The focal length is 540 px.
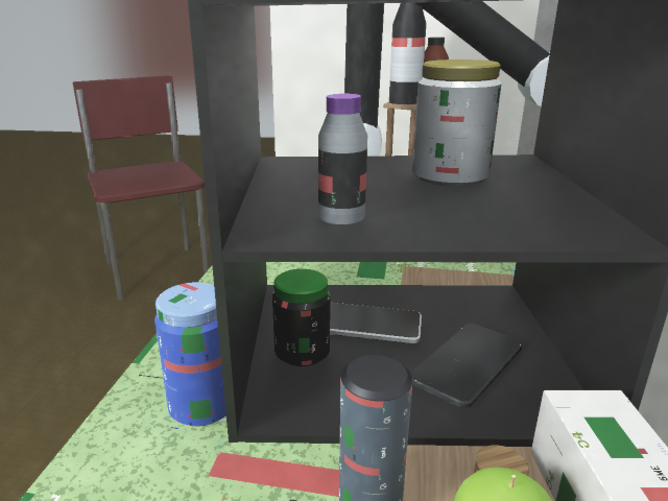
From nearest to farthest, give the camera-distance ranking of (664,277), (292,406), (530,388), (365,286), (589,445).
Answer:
(589,445) < (664,277) < (292,406) < (530,388) < (365,286)

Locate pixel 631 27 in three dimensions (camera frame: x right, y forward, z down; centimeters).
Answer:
(26.5, 50.2, -19.9)

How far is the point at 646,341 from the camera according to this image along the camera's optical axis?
0.480 meters

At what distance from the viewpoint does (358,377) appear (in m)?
0.401

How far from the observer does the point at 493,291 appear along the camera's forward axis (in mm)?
788

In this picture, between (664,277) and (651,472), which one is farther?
(664,277)

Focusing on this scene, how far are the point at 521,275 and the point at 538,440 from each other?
31.3 cm

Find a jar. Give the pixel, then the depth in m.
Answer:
[190,354], 0.496 m

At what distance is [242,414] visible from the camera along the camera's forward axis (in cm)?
54.2

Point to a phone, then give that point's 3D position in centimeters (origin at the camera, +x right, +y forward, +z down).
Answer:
[375,323], at (5.2, 69.1, 9.2)

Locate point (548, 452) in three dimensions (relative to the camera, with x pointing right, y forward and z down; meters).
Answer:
(0.184, 0.480, 0.174)

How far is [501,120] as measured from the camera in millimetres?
1185

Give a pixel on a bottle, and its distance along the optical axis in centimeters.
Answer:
(342, 161), 47.1 centimeters

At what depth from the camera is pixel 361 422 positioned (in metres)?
0.395

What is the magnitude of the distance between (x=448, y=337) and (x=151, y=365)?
0.360 meters

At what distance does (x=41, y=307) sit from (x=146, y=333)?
0.537 meters

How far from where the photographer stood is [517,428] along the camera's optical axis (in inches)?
21.07

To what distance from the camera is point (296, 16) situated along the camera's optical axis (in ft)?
3.797

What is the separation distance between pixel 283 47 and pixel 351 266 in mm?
581

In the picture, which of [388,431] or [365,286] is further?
[365,286]
